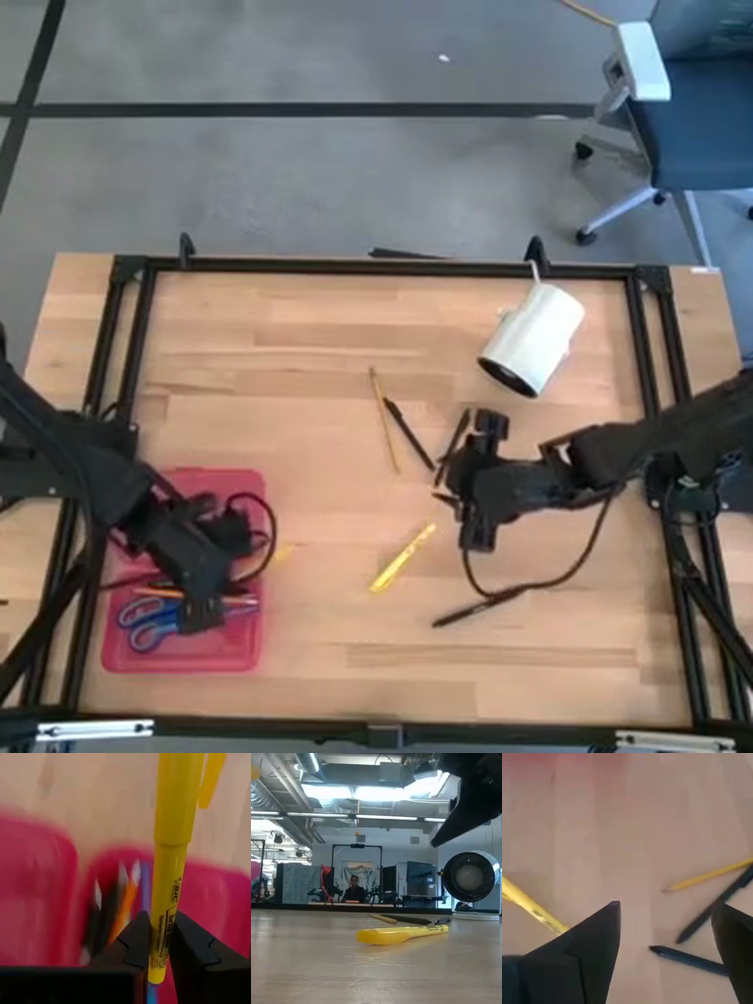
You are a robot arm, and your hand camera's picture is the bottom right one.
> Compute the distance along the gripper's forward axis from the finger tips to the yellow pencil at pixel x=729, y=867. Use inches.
6.1
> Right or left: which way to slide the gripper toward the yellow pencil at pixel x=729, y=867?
right
